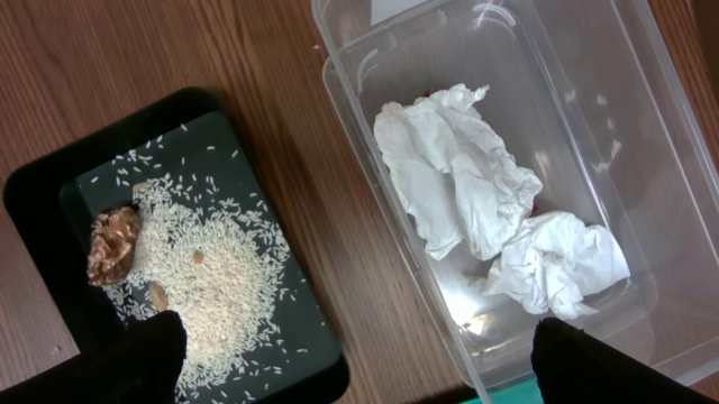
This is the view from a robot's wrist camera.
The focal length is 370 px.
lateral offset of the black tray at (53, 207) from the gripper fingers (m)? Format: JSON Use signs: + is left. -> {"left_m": 0.264}
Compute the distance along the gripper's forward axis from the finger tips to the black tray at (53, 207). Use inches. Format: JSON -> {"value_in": 8.1}
